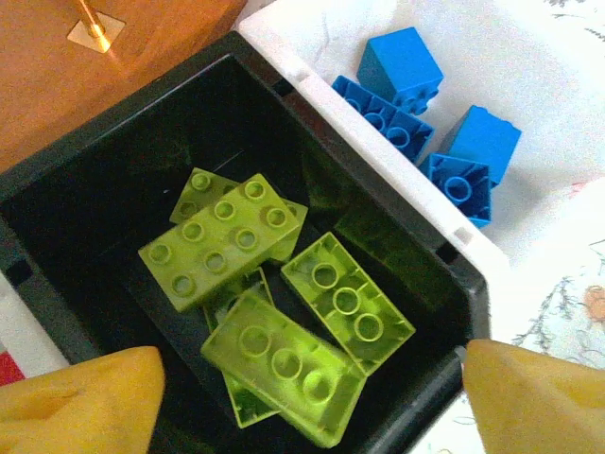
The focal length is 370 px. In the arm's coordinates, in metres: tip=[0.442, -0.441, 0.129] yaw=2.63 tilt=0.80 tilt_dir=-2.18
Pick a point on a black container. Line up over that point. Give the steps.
Black container: at (95, 189)
Going straight down, the gripper lands at: (297, 361)
Error right in the picture ≈ -0.082 m
Error up in the picture ≈ 0.065 m
Picture right, in the arm's axes = (cos(yaw), sin(yaw)) = (cos(2.63), sin(2.63)) = (-0.872, 0.490)
Picture up, in the arm's axes = (-sin(yaw), cos(yaw)) = (-0.490, -0.872)
Move = error right × picture right + error up × picture up = -0.082 × (-0.872, 0.490) + 0.065 × (-0.490, -0.872) = (0.040, -0.097) m
Target = tip + move = (0.442, -0.441) + (0.040, -0.097) = (0.482, -0.538) m
Distance to move = √(0.040² + (-0.097)²) = 0.105 m
Lined up already (within 0.02 m)? 0.105 ≥ 0.02, so no
